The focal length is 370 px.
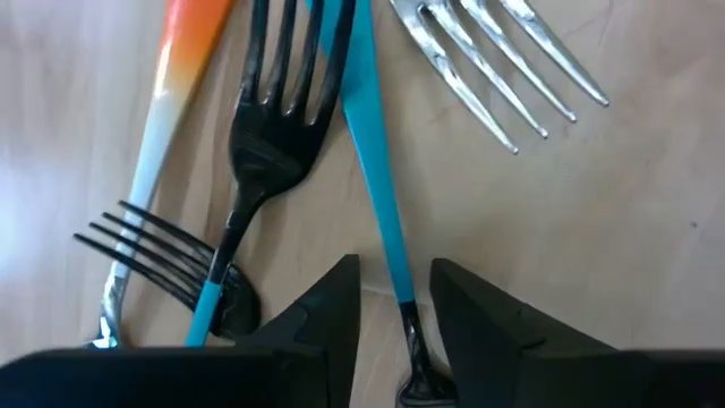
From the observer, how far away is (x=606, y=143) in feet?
0.29

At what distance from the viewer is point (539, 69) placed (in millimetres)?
87

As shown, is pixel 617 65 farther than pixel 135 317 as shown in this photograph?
No

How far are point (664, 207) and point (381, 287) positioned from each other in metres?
0.08

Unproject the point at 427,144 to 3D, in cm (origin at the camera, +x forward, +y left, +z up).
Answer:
(9.4, -1.6, 1.6)

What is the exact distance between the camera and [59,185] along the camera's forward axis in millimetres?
107

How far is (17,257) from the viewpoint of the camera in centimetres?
11.5

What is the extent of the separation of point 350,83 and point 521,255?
0.210 ft

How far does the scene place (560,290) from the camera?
0.10 m

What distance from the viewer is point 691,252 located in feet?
0.31

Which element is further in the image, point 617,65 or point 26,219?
point 26,219

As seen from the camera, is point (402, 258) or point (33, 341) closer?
point (402, 258)

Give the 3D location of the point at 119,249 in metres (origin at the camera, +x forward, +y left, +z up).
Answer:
(0.108, 0.073, -0.013)

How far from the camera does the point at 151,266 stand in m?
0.11

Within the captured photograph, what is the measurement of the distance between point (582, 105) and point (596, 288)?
0.161 feet

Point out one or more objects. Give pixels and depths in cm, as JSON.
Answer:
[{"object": "dark fork", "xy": [272, 125], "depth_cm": 9.4}, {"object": "orange-and-white handle", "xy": [170, 92], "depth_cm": 9.6}, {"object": "slim teal handle", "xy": [368, 147], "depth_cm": 9.4}]

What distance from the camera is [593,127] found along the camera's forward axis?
8.9 centimetres

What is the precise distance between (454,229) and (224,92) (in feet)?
0.23
